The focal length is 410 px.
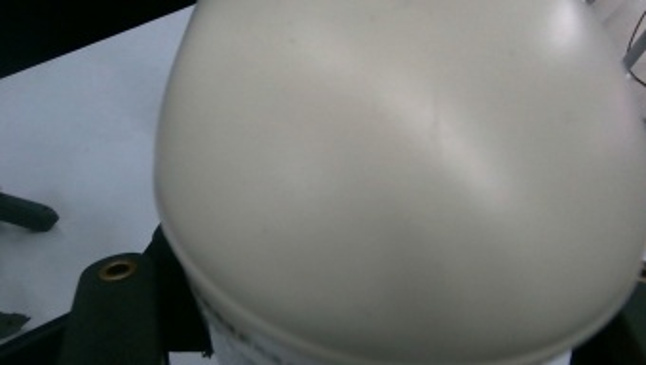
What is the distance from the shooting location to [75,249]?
0.31 meters

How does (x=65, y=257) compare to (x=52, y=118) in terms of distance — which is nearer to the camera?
(x=65, y=257)

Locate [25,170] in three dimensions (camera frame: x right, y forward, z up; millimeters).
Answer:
(-261, 352, 11)

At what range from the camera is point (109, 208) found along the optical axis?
1.101 feet

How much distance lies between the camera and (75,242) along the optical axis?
0.32 m

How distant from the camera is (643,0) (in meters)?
1.72

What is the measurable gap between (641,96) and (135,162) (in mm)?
1797

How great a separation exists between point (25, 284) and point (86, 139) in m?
0.14

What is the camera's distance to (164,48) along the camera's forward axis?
470mm

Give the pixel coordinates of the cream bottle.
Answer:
(403, 168)

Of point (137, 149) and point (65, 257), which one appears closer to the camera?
point (65, 257)

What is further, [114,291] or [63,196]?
[63,196]

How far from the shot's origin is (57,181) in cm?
34.7

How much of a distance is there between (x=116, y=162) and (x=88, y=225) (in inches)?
2.57

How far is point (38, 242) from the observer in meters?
0.31

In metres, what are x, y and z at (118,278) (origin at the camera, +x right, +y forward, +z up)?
(-0.036, 0.072, -0.017)

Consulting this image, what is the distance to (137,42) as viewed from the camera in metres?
0.47
